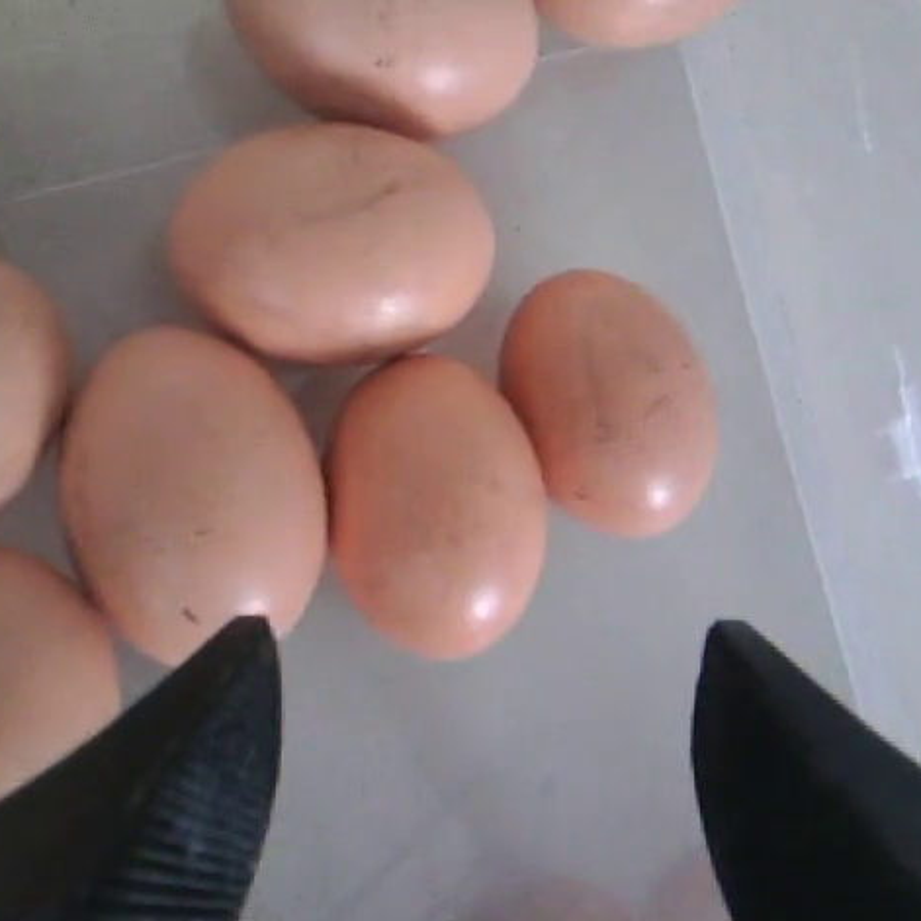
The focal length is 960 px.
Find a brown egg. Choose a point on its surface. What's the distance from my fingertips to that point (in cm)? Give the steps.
Where the fingertips would meet: pixel (496, 683), depth ≈ 12.0 cm
Brown egg: pixel (333, 243), depth ≈ 16.7 cm
Forward = object depth - fingertip depth = 16.7 - 12.0 = 4.7 cm
Right of the fingertips ≈ -2.9 cm
Down from the fingertips ≈ -6.4 cm
Straight-line distance = sqrt(forward^2 + right^2 + down^2) = sqrt(4.7^2 + (-2.9)^2 + (-6.4)^2) = 8.5 cm
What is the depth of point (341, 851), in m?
0.21
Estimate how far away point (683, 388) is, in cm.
19.6
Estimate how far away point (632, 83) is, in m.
0.25
